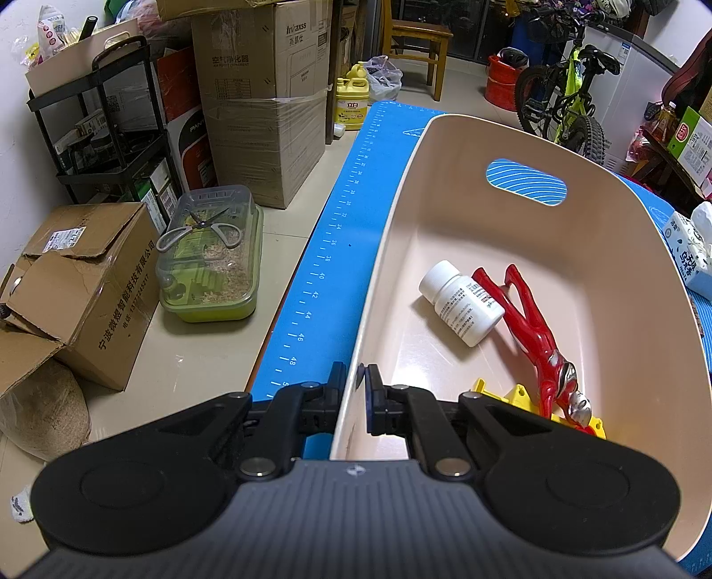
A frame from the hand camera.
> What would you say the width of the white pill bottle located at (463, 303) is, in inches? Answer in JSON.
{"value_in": 1.4}
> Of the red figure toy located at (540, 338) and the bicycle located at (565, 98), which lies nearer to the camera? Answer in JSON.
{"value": "red figure toy"}
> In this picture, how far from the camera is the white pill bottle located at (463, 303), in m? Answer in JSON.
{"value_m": 0.222}
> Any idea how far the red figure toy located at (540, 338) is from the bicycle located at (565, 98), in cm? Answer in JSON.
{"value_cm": 99.9}
